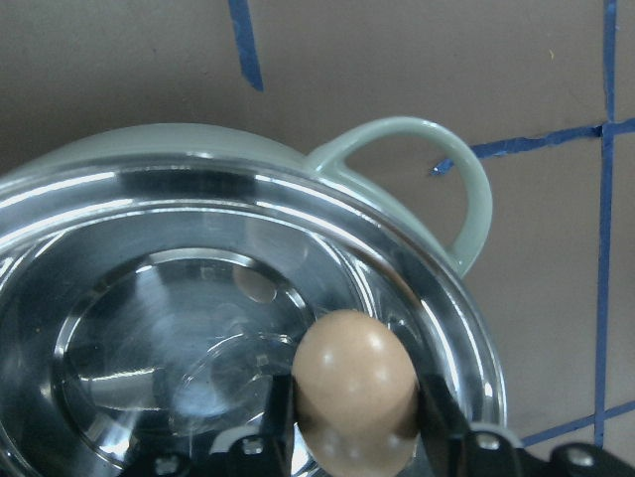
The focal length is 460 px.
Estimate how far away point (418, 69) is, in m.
0.266
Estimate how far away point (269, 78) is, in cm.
24.7
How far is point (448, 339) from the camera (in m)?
0.177
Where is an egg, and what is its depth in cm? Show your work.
Pixel: (353, 373)
Opposite edges: (295, 393), (417, 393)
Size in the image = 417 - 295 = 122 px
True size ≈ 4.0 cm
Distance from the camera = focal length · true size / size in the image = 460 · 4.0 / 122 = 15.1 cm
